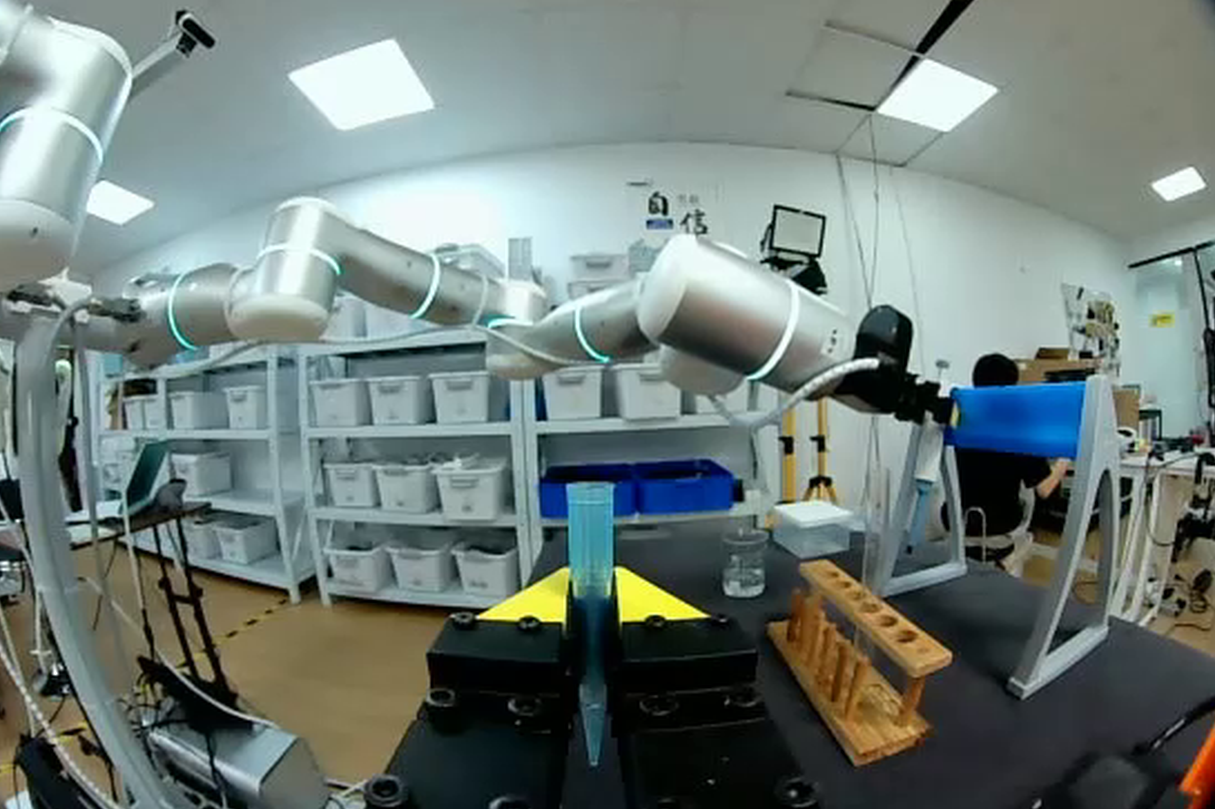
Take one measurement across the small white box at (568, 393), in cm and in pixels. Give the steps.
Actual size: about 25.6 cm
Edges: (544, 396), (601, 391)
Size in the image = sqrt((601 - 544)^2 + (396 - 391)^2) = 57 px
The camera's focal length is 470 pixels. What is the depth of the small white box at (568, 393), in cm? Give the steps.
Depth = focal length * actual size / size in the image = 470 * 25.6 / 57 = 211.1 cm
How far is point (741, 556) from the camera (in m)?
0.574
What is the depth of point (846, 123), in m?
2.169
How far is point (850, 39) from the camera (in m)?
1.423
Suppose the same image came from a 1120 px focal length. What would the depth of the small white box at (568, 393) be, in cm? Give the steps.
Depth = focal length * actual size / size in the image = 1120 * 25.6 / 57 = 503.0 cm
